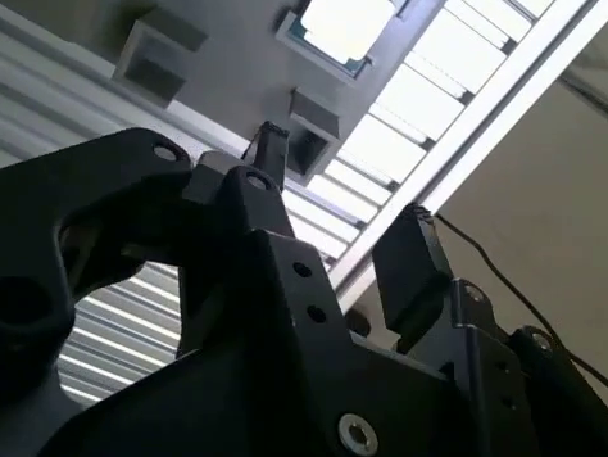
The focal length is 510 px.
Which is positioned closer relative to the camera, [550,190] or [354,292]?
[354,292]

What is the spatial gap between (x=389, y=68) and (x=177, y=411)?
277mm

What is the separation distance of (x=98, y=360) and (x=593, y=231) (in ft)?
4.294

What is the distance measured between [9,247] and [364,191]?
308 millimetres

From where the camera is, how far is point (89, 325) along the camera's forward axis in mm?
446

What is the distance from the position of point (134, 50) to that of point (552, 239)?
1343mm

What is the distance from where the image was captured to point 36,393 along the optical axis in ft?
0.213

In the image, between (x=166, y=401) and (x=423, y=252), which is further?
(x=423, y=252)

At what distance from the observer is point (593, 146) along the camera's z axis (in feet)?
3.939

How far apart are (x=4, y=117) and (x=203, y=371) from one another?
0.337 meters

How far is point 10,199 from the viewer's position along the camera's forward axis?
3.00 inches

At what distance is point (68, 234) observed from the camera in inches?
3.29

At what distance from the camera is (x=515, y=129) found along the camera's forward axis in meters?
1.183

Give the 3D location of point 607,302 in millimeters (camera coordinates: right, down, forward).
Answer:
(908, 221, 1482)

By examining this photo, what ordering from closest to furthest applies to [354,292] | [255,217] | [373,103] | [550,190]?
1. [255,217]
2. [373,103]
3. [354,292]
4. [550,190]

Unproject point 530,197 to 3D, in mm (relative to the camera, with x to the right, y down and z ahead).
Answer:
(588, -82, 1287)

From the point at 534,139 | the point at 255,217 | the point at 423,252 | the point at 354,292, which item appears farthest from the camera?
the point at 534,139

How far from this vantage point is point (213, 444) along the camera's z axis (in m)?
0.064

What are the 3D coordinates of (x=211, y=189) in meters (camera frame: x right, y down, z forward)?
(-0.020, -0.008, 0.108)

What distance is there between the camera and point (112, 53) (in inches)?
12.15

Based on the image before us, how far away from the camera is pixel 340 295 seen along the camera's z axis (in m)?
0.421

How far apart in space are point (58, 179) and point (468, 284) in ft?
0.293
